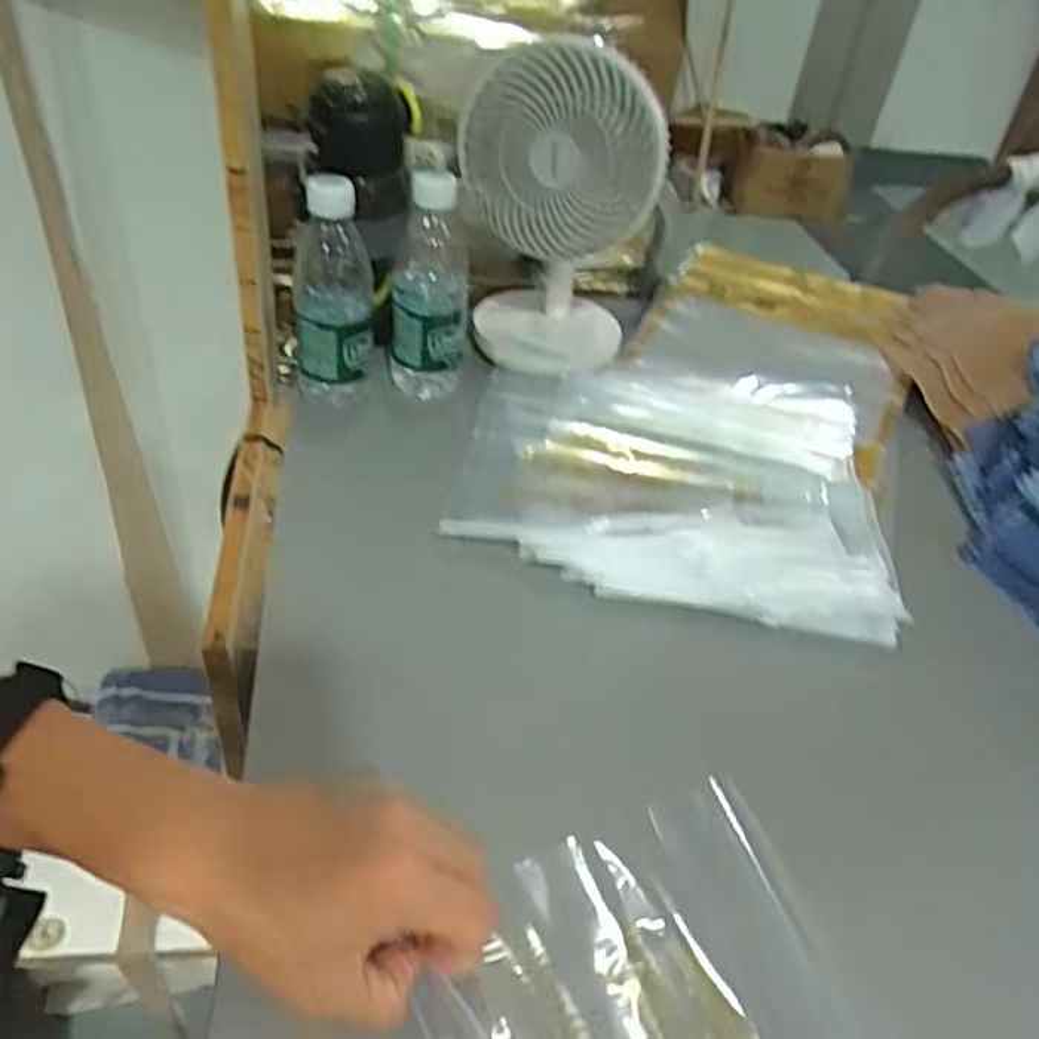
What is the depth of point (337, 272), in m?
0.636
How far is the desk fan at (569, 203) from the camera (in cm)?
71.3
